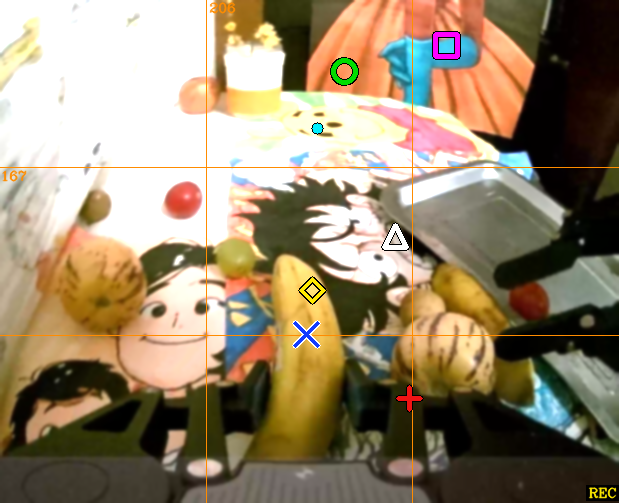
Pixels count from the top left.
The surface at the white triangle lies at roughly 27 cm from the camera.
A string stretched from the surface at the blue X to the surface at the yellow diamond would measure 3 cm.
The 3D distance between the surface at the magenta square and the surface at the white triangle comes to 67 cm.
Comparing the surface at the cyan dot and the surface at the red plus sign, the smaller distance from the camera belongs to the surface at the red plus sign.
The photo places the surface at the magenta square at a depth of 66 cm.
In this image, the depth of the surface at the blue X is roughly 14 cm.
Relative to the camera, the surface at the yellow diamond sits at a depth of 16 cm.
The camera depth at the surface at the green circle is 71 cm.
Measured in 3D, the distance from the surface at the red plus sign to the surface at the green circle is 77 cm.
